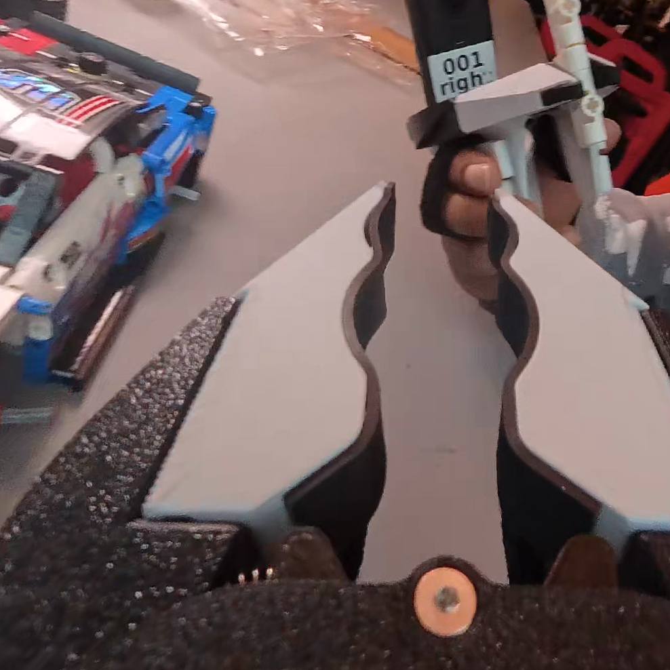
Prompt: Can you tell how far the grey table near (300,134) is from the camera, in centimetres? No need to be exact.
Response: That's 44 cm.

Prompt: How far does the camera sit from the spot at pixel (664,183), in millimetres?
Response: It's about 1976 mm away.

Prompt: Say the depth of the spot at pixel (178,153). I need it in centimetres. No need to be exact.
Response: The camera is 29 cm from the spot at pixel (178,153).

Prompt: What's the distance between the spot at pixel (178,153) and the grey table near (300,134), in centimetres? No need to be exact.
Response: Just about 17 cm.

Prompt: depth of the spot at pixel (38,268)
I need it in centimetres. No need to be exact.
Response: 21 cm.

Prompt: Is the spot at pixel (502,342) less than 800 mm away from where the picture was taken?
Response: yes

